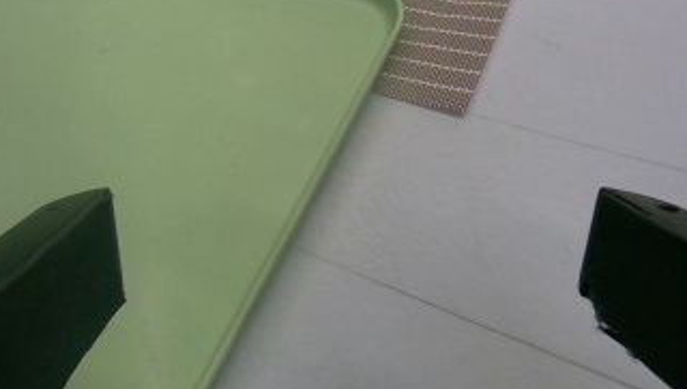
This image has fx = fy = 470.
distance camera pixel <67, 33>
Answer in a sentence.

The picture puts pixel <67, 33> at a depth of 11.0 inches.

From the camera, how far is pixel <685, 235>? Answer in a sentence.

The camera sees pixel <685, 235> at a depth of 3.0 inches.

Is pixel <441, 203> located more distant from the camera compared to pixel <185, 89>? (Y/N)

N

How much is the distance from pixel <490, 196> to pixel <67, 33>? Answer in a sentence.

Pixel <490, 196> and pixel <67, 33> sit about 10.6 inches from each other.

